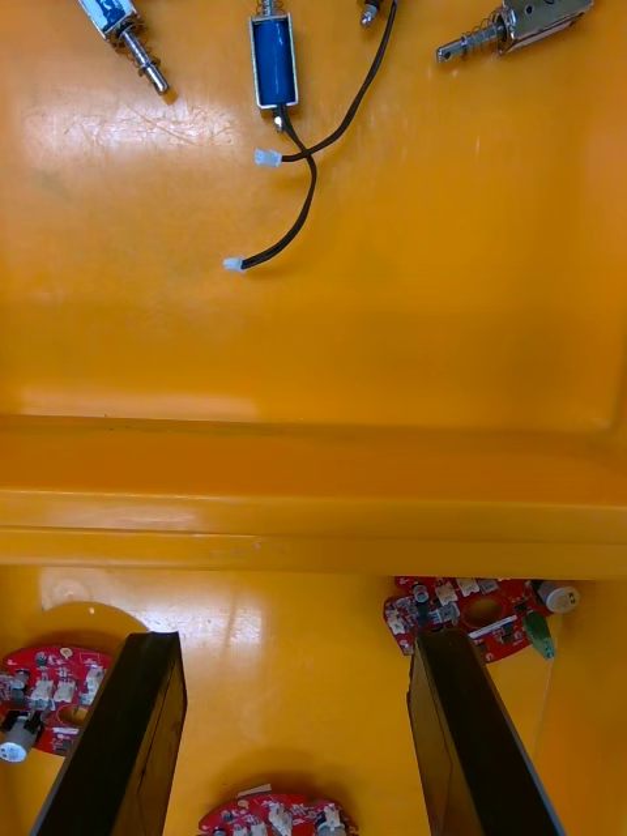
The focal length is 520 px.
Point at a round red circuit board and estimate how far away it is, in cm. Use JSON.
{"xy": [248, 814], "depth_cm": 28.1}
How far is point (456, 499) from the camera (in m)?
0.18
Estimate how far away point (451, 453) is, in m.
0.21
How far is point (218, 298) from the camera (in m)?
0.22
